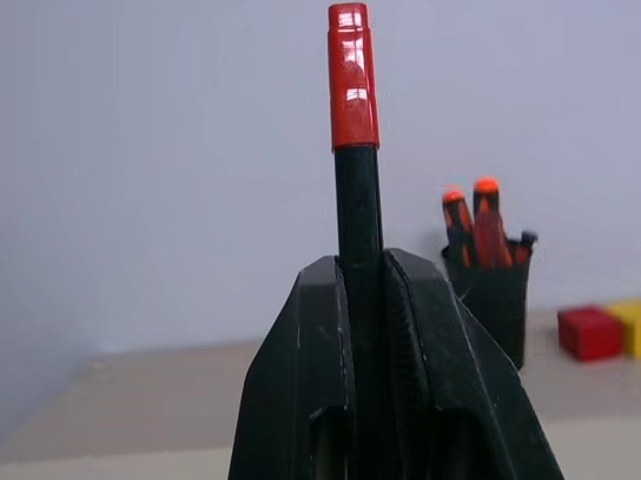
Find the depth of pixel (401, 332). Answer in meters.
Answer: Approximately 0.072 m.
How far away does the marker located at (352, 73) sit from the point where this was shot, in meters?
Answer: Approximately 0.105 m.
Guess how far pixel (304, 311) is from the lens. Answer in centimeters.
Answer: Approximately 7.5 cm.
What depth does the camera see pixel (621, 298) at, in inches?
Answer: Approximately 22.3 in.
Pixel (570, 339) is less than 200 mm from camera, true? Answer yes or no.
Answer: No.
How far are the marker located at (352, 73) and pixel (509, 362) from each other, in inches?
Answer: Approximately 2.8 in.
